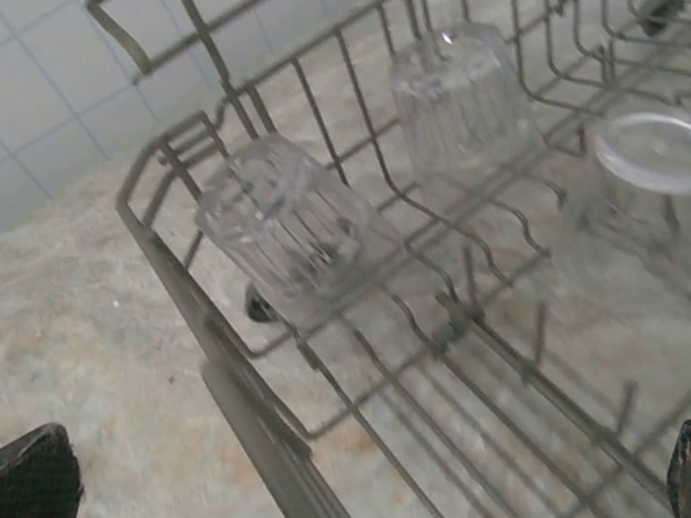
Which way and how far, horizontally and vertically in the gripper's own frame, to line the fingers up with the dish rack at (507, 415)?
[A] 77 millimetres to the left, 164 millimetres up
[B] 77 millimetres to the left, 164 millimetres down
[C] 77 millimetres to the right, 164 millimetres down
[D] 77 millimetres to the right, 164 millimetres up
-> [C] 77 millimetres to the right, 164 millimetres down
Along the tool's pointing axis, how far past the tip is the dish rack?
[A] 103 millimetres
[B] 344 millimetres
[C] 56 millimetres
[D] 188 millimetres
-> [D] 188 millimetres
